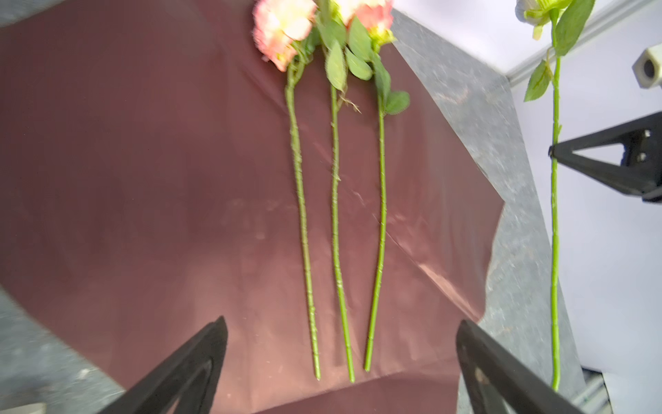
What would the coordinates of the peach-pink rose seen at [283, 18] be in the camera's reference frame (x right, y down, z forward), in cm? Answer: (-5.5, -18.4, 24.7)
